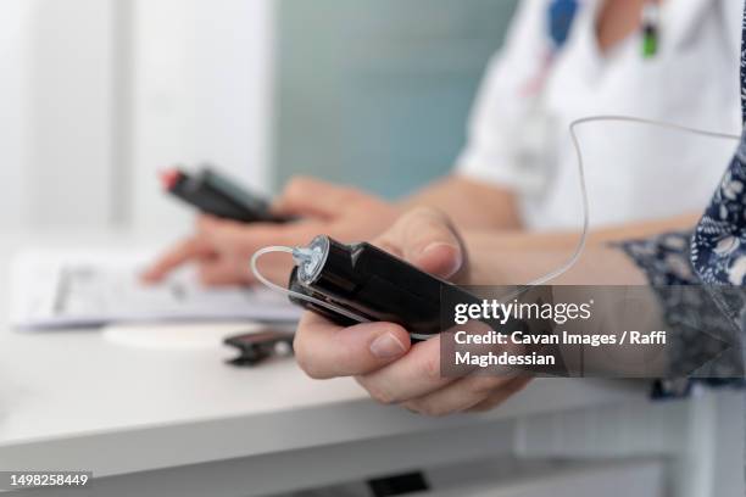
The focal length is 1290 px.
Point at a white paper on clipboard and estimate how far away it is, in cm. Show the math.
Pixel: (123, 294)
Edges: (11, 284), (299, 311)
Span in the image = sqrt((299 - 11)**2 + (311 - 284)**2) = 289 px
Actual span ~ 19.0 cm
Depth = focal length * actual span / span in the image = 1290 * 19.0 / 289 = 84.8 cm
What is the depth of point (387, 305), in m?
0.547
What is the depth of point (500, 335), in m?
0.541
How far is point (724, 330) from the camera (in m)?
0.579
